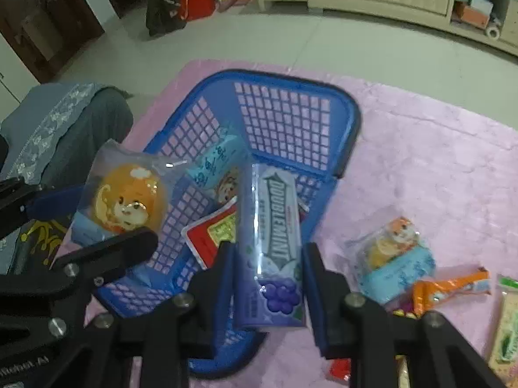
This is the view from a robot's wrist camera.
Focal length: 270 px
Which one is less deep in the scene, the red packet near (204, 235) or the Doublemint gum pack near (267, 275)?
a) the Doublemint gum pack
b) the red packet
a)
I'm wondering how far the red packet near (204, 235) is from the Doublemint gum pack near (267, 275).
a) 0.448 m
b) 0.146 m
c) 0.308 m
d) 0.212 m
d)
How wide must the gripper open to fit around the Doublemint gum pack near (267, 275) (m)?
0.027 m
